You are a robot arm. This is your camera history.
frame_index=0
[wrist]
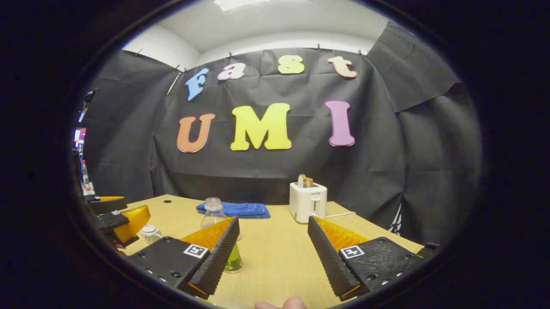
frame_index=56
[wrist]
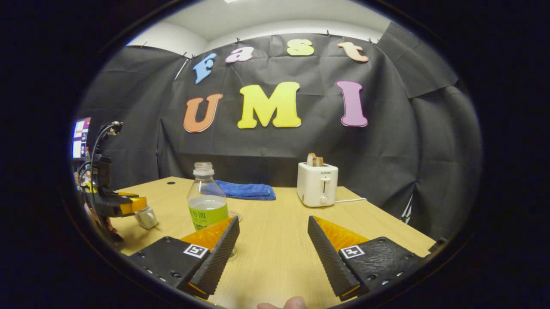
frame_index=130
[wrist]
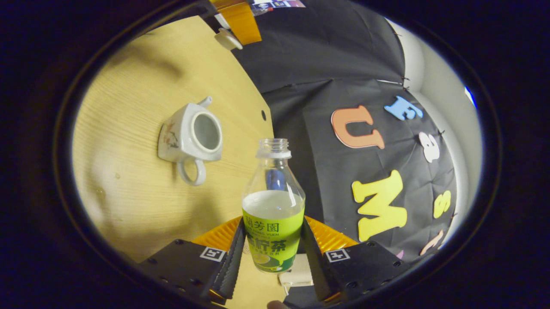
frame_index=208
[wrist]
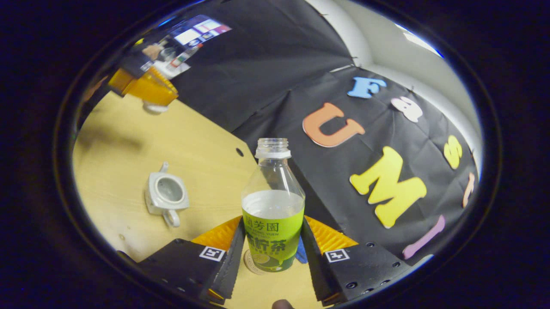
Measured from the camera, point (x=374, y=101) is 28.3 inches away.
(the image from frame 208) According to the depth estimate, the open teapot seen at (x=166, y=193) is 6.3 inches from the camera.
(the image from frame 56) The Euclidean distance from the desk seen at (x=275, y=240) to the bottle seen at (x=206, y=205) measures 8.3 inches.
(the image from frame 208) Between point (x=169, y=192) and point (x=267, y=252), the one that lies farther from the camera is point (x=169, y=192).
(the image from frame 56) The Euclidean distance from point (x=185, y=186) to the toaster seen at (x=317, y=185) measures 27.0 inches.
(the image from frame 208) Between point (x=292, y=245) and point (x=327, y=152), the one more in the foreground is point (x=292, y=245).
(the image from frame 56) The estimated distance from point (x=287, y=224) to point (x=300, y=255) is 5.5 inches.
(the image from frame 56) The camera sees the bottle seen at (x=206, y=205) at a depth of 6.3 inches.
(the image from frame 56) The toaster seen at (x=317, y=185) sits 17.7 inches from the camera.
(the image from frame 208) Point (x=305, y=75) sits 36.9 inches from the camera.
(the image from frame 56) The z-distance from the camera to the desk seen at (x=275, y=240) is 10.8 inches.
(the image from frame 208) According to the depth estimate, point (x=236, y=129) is 40.1 inches from the camera.
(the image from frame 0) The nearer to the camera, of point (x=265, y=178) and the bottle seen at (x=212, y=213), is the bottle seen at (x=212, y=213).
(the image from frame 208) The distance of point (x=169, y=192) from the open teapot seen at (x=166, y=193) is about 0.3 inches.
